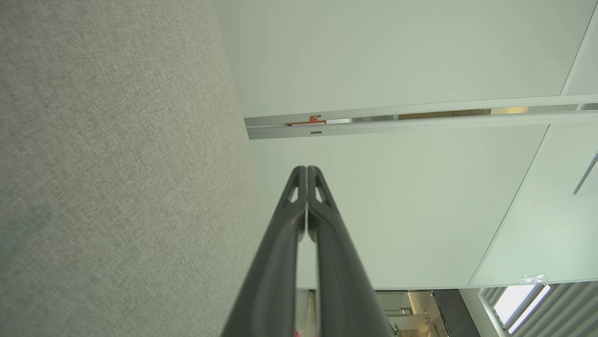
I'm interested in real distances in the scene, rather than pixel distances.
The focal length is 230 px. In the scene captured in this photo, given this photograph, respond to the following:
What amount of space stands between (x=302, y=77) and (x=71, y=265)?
2.109 ft

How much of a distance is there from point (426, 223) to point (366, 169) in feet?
1.262

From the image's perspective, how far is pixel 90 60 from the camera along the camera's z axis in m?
0.139

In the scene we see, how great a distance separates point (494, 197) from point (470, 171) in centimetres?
17.7

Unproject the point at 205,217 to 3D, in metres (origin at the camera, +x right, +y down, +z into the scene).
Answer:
(-0.108, 0.065, 0.262)

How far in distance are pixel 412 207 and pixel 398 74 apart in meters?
0.519

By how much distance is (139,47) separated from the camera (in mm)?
179

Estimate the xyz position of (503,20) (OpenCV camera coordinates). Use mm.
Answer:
(526, -360, 554)

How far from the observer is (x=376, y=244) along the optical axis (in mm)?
1015

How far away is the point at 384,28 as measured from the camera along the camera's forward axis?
0.592 metres

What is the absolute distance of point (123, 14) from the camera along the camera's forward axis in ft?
0.537

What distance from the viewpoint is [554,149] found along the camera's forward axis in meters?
0.715

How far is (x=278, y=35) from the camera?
618mm

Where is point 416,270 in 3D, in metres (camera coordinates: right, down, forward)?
(0.577, 0.537, 1.101)

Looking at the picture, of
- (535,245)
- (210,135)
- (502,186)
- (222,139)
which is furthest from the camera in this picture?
(535,245)

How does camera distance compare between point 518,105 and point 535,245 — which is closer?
point 518,105

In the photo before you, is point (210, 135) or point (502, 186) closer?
point (210, 135)

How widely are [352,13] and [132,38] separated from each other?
565 mm

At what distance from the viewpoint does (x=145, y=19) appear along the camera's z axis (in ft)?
0.609

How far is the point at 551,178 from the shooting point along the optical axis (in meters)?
0.776

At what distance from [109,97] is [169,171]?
0.078 metres

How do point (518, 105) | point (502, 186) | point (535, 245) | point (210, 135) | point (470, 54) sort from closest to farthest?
point (210, 135)
point (470, 54)
point (518, 105)
point (502, 186)
point (535, 245)

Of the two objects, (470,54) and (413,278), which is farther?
(413,278)
